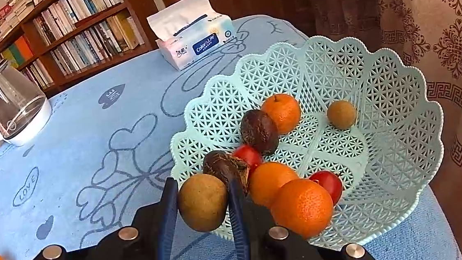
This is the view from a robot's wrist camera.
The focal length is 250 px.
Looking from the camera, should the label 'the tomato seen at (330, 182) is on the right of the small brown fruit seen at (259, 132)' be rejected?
No.

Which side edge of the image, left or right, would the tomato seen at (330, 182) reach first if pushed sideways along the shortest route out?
Right.

